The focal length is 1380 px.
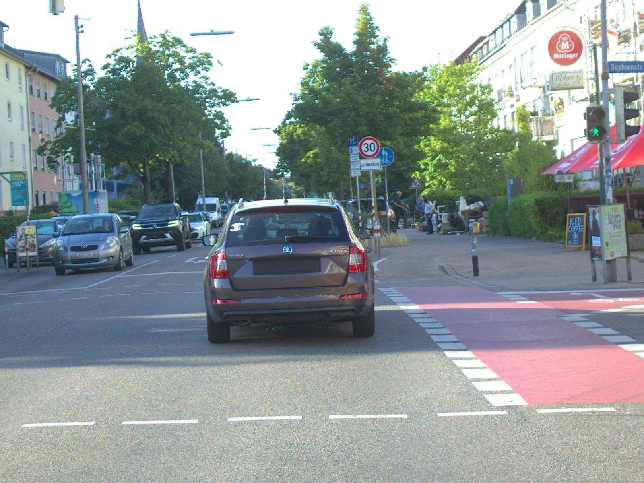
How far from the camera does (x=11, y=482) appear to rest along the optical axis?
24.6 ft

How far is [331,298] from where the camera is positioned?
42.5 ft

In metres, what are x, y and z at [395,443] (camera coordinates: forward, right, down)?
(8.34, 0.44, 1.21)

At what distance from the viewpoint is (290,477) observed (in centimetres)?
741

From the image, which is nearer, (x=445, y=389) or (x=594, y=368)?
(x=445, y=389)

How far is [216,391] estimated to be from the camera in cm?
1081

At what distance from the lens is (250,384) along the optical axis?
36.0 feet

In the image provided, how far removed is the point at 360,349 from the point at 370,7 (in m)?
31.0

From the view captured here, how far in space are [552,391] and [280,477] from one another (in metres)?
3.37

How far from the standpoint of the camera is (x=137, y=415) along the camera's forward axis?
9661 millimetres

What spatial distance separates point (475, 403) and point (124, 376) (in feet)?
11.2

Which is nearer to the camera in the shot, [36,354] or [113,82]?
[36,354]

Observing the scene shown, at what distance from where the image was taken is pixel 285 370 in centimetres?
1196

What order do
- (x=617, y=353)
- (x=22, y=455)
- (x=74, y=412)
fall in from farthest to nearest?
1. (x=617, y=353)
2. (x=74, y=412)
3. (x=22, y=455)

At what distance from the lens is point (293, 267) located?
1293 cm

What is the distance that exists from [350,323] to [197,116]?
57.1 metres

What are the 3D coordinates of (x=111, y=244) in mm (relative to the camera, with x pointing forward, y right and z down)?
(34791, -5304, 79)

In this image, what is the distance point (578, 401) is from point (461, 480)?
8.49 ft

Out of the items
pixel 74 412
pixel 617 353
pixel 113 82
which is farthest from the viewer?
pixel 113 82

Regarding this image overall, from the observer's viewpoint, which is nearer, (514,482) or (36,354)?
(514,482)

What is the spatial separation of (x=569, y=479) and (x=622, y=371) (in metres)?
4.13

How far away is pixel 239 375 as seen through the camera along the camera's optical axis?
11.6 m

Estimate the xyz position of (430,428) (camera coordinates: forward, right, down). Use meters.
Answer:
(8.84, 0.70, 1.19)
